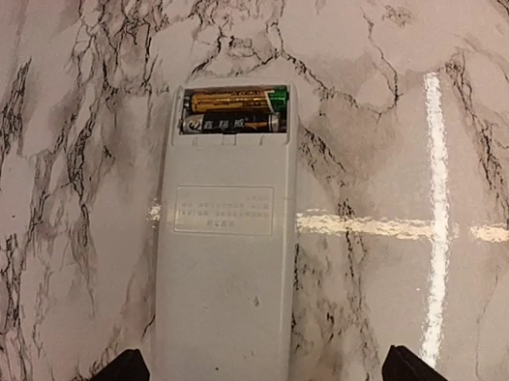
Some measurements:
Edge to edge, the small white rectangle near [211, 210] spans 0.7 in.
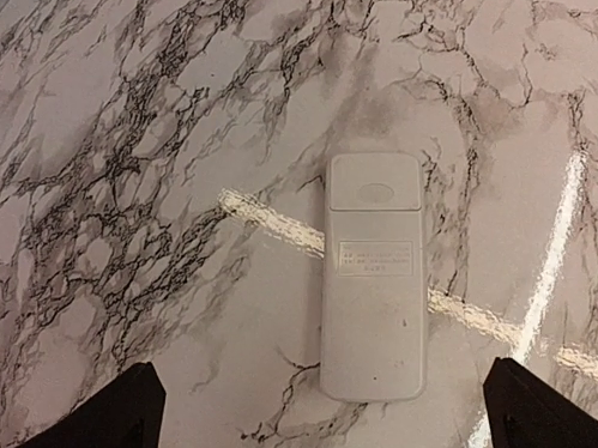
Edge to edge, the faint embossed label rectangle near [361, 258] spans 0.7 in.
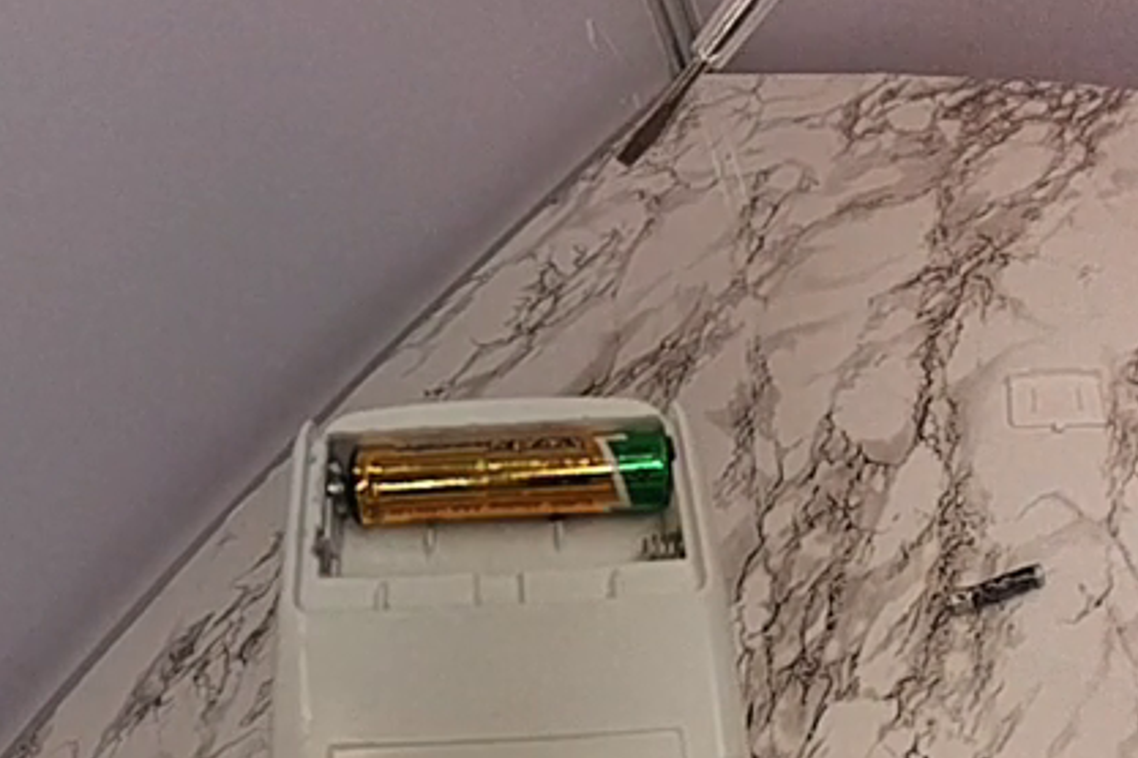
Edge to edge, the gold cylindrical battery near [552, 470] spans 0.5 in.
